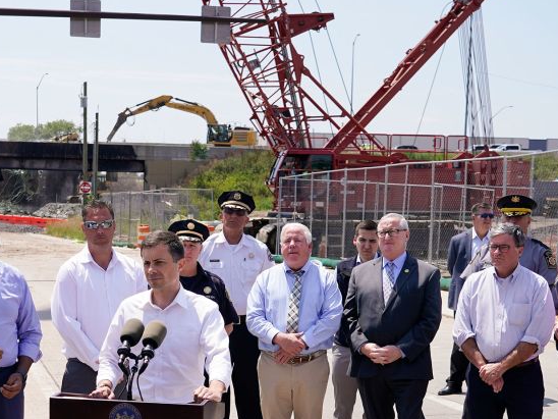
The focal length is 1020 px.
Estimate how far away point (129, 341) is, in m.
3.984
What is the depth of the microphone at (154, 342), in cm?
396.9
